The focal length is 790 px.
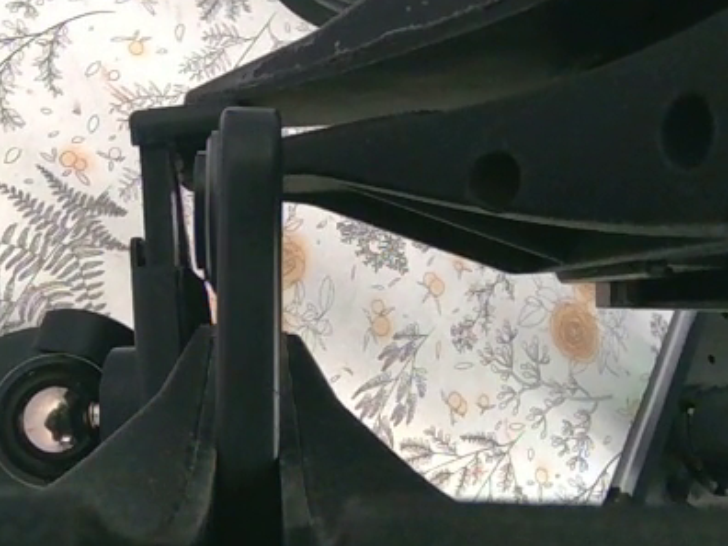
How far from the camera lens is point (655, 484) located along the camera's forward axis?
50.4cm

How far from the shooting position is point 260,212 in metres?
0.09

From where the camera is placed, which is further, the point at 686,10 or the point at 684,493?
the point at 684,493

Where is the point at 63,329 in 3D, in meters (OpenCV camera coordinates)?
(-0.122, 0.023, 0.310)

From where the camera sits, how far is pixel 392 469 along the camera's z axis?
3.35 inches

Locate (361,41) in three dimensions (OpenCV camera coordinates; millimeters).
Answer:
(-1, -40, 135)

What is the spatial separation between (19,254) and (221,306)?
30.0 cm

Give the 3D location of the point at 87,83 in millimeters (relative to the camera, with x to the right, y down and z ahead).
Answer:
(-145, -99, 395)

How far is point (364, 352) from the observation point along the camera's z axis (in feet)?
1.43

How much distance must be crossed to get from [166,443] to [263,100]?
0.274 feet

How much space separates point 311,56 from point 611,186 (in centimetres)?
6.5

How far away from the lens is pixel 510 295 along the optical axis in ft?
1.65

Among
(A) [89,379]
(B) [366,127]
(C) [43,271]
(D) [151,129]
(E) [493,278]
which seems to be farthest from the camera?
(E) [493,278]

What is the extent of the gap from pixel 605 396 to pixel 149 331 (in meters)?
0.42

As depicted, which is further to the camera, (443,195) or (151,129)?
(151,129)

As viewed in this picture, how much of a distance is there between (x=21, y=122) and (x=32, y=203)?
43mm

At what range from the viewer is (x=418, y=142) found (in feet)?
0.41

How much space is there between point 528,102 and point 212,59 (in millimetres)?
359

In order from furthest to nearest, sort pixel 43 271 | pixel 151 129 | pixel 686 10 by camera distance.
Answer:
pixel 43 271
pixel 151 129
pixel 686 10

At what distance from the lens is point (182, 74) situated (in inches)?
16.73

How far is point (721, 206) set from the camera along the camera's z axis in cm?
8.3

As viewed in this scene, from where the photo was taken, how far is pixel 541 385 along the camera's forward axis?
49.5 cm

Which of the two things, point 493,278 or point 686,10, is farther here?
point 493,278
